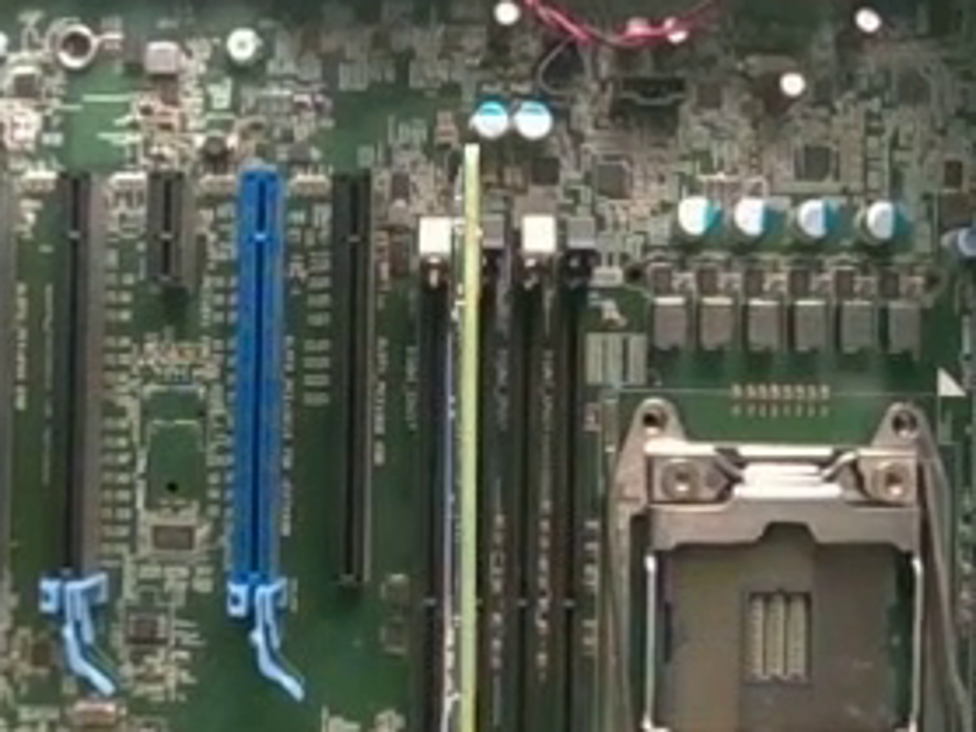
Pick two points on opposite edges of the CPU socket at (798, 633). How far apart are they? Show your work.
Real size: about 7.7 cm
Endpoints: (606, 631), (952, 636)
Size in pixels = sqrt((952 - 606)^2 + (636 - 631)^2) = 346 px
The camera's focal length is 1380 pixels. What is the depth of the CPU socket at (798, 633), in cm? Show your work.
Depth = focal length * real size / size in pixels = 1380 * 7.7 / 346 = 30.7 cm
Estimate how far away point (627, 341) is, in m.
0.309
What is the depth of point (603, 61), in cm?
31.0
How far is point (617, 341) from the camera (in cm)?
30.9
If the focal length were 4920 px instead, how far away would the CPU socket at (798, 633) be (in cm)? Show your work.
Depth = focal length * real size / size in pixels = 4920 * 7.7 / 346 = 109.5 cm
